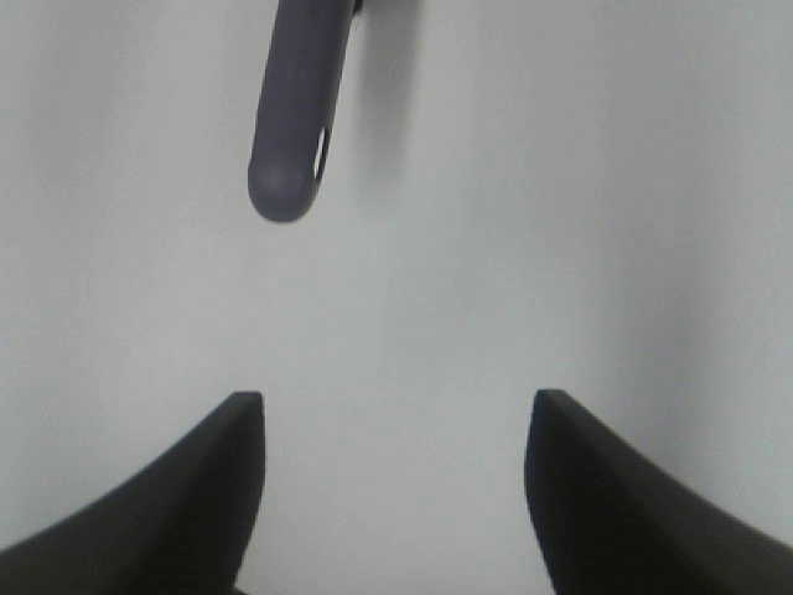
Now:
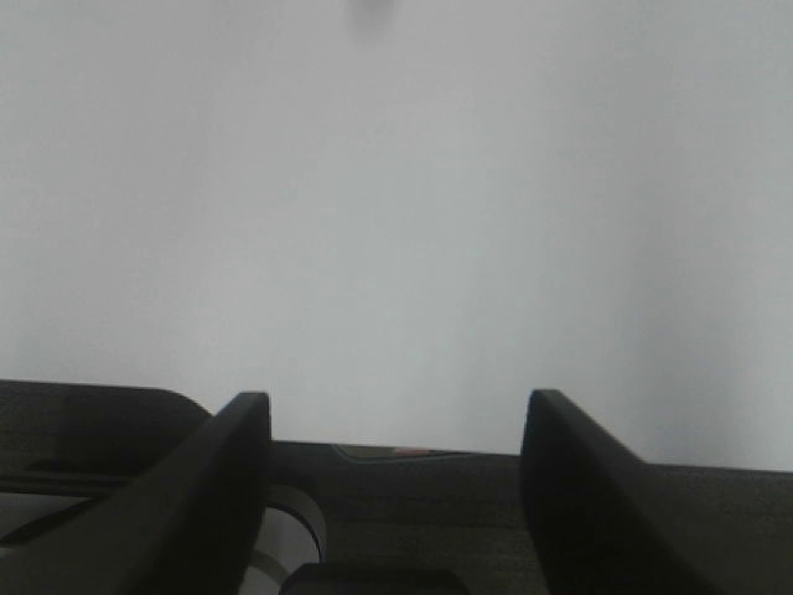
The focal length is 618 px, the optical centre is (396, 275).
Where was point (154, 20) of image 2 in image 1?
[159, 210]
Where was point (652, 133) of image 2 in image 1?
[662, 322]
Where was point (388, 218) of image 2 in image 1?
[403, 413]
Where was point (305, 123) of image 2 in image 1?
[319, 317]
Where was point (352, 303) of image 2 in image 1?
[369, 497]
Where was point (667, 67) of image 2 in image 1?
[681, 253]
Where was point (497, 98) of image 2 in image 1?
[511, 287]
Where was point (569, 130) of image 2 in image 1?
[581, 320]
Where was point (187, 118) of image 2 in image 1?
[200, 316]
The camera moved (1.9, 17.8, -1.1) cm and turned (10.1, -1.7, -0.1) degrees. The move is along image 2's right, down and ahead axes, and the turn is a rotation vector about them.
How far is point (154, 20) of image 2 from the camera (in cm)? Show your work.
Same point in image 1: (159, 210)
Lens distortion: small
Without the rotation = (159, 210) rotated by (-10.1, 1.7, 0.1) degrees = (181, 319)
Shift in y = 319 - 20 = 299 px
Pixels from centre = 319 - 275 = 44 px
Depth = (focal length · move down - pixels from centre · move ahead) / shift = (618 · 17.8 - 44 · (-1.1)) / 299 = (11000.4 - (-48.4)) / 299 = 11048.8 / 299 = 37.0 cm
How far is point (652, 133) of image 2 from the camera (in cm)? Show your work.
Same point in image 1: (662, 322)
Lens distortion: small
Without the rotation = (662, 322) rotated by (-10.1, 1.7, 0.1) degrees = (692, 436)
Shift in y = 436 - 133 = 303 px
Pixels from centre = 436 - 275 = 161 px
Depth = (focal length · move down - pixels from centre · move ahead) / shift = (618 · 17.8 - 161 · (-1.1)) / 303 = (11000.4 - (-177.1)) / 303 = 11177.5 / 303 = 36.9 cm
